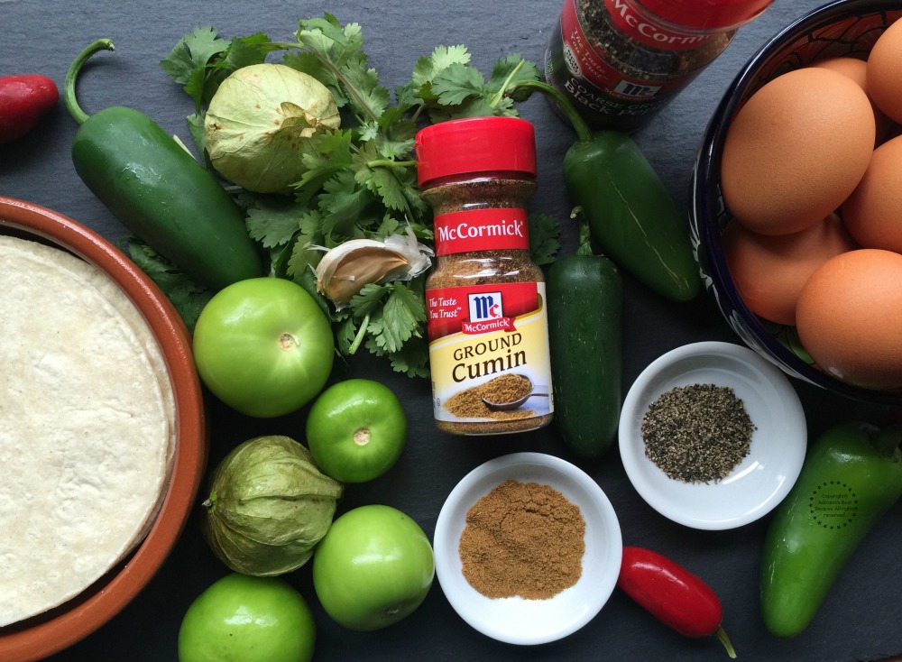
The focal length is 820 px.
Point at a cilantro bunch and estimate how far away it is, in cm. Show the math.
Location: (346, 169)
Edges: (325, 17), (393, 367)
Apparent span = √((393 - 325)² + (367 - 17)²) = 357 px
True span ≈ 13.1 cm
Depth = focal length × true span / apparent span = 820 × 13.1 / 357 = 30.1 cm
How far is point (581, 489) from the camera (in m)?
0.32
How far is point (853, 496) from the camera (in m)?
0.31
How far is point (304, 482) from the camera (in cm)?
29.4
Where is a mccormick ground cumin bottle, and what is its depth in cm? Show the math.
Location: (485, 277)
Edges: (474, 117), (493, 431)
Apparent span = √((493 - 474)² + (431 - 117)²) = 315 px
True span ≈ 10.8 cm
Depth = focal length × true span / apparent span = 820 × 10.8 / 315 = 28.1 cm
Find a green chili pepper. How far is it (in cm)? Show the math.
Location: (160, 190)
Edges: (64, 86), (243, 279)
Apparent span = √((243 - 64)² + (279 - 86)²) = 263 px
True span ≈ 9.4 cm
Depth = focal length × true span / apparent span = 820 × 9.4 / 263 = 29.3 cm
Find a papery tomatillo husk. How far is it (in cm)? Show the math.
Location: (269, 506)
Edges: (234, 569), (301, 445)
Apparent span = √((301 - 234)² + (569 - 445)²) = 141 px
True span ≈ 5.0 cm
Depth = focal length × true span / apparent span = 820 × 5.0 / 141 = 29.1 cm
